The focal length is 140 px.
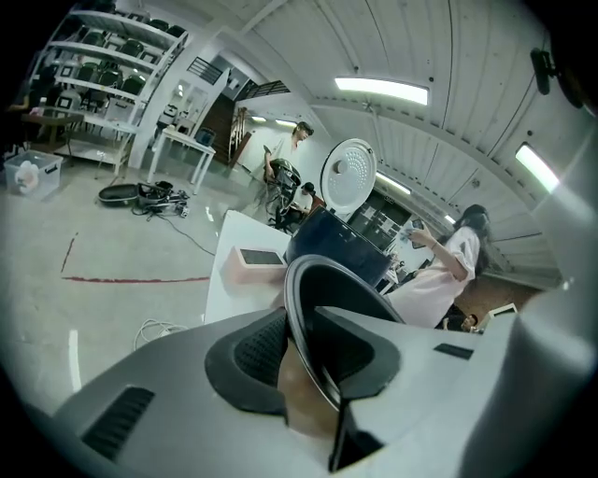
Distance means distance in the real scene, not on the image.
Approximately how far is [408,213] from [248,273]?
5.166 meters

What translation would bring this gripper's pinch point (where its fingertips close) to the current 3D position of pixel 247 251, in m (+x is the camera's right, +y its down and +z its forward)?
(-0.124, -0.025, 0.188)

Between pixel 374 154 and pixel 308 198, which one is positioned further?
pixel 308 198

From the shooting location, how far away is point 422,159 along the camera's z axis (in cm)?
199.6

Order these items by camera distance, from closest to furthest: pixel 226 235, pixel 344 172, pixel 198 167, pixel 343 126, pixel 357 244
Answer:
pixel 357 244 < pixel 226 235 < pixel 344 172 < pixel 198 167 < pixel 343 126

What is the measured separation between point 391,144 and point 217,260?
3.551 m

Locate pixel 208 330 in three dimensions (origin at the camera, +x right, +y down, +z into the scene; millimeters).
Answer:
(-54, 55, 66)

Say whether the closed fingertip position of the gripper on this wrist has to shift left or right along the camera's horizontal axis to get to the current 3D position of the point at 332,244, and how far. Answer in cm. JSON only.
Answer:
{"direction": "right", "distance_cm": 6.2}

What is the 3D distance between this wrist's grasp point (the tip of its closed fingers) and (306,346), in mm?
35

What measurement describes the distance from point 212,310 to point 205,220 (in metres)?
1.779

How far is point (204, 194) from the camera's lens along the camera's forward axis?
81.66 inches

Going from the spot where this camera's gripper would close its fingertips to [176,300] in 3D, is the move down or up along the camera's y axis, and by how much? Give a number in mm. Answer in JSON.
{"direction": "down", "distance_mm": 355}

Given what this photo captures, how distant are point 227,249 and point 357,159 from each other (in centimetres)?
49.9

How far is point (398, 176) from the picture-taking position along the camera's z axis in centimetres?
306.5

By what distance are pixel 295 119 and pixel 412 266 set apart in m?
5.827

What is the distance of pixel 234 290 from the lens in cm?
25.0

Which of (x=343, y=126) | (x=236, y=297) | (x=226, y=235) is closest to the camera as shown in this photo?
(x=236, y=297)

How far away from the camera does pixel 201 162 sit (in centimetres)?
196.6

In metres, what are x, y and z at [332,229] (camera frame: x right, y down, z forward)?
(0.071, -0.021, 0.308)

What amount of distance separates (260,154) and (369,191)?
4.850 m

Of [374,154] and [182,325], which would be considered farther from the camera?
[182,325]

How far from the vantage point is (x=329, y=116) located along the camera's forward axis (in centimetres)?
269.5

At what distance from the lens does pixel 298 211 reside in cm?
258.8

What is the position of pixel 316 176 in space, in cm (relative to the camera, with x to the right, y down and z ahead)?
(43.2, -165.9, 358.6)

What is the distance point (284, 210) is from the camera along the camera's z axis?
2.454 metres

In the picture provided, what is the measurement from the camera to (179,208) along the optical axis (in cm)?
131.2

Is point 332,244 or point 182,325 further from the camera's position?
point 182,325
